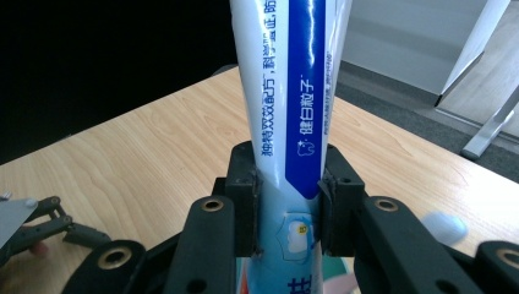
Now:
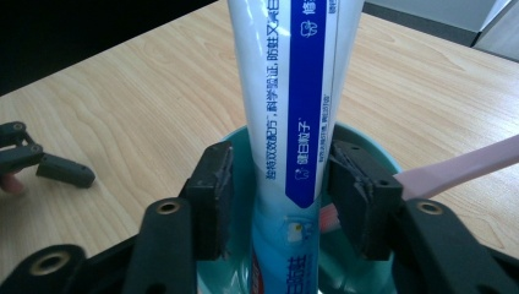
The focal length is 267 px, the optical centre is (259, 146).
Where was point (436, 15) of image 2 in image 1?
[404, 77]
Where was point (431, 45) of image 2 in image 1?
[388, 132]
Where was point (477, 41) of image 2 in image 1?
[440, 102]
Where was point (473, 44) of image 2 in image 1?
[436, 105]
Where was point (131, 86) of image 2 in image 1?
[140, 154]
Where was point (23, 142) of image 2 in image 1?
[56, 213]
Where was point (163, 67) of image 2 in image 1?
[168, 138]
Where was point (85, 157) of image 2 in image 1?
[99, 221]
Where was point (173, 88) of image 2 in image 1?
[177, 159]
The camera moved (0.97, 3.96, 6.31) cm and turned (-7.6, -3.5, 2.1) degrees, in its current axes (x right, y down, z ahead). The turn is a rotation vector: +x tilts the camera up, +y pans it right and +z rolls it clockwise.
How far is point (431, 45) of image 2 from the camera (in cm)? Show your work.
Same point in image 1: (388, 132)
Lens distortion: small
With the camera's turn undone = (388, 132) rotated by (7.6, 3.5, -2.1) degrees = (410, 90)
Shift in y = 90 - 45 = 45 px
Pixels from centre = 90 - 146 = -56 px
Depth = (focal length * move down - pixels from centre * move ahead) / shift = (267 * 3.96 - (-56) * 6.31) / 45 = (1057.32 - (-353.36)) / 45 = 1410.68 / 45 = 31.3 cm
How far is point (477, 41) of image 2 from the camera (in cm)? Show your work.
Same point in image 1: (440, 102)
Lens distortion: small
With the camera's turn undone = (440, 102) rotated by (7.6, 3.5, -2.1) degrees = (469, 54)
Shift in y = 54 - 41 = 13 px
Pixels from centre = 54 - 146 = -92 px
Depth = (focal length * move down - pixels from centre * move ahead) / shift = (267 * 3.96 - (-92) * 6.31) / 13 = (1057.32 - (-580.52)) / 13 = 1637.84 / 13 = 126.0 cm
